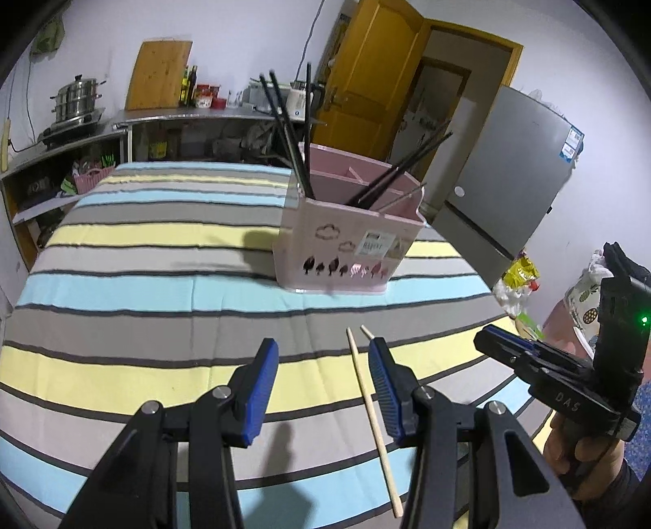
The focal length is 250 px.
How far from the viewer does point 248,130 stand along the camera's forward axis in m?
1.36

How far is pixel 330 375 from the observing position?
0.21m

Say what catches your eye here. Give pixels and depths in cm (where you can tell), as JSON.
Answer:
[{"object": "grey fridge", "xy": [513, 171], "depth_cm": 83.3}, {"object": "steamer pot", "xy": [77, 100]}, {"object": "pale wooden chopstick", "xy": [372, 423], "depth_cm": 18.9}, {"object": "yellow door", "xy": [366, 77], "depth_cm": 129.5}]

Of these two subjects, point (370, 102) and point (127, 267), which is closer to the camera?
point (127, 267)

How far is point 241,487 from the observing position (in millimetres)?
123

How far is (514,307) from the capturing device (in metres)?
1.11

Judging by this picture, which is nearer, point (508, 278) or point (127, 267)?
point (127, 267)

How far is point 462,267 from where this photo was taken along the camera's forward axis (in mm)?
431

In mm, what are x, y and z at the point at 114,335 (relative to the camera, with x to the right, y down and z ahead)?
(-188, 51, 165)

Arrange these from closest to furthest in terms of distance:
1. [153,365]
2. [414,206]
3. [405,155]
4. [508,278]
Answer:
[153,365], [414,206], [508,278], [405,155]

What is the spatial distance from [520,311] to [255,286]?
1.46 metres

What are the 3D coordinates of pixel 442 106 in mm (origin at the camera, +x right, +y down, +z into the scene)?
(1772, -2547, 2703)

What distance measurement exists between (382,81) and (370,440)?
2039mm

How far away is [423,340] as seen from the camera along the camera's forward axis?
0.909 feet

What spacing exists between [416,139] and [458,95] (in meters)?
1.41

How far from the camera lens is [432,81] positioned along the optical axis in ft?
8.24

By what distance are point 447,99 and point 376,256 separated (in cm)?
380.6

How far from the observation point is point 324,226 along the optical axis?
0.23 meters
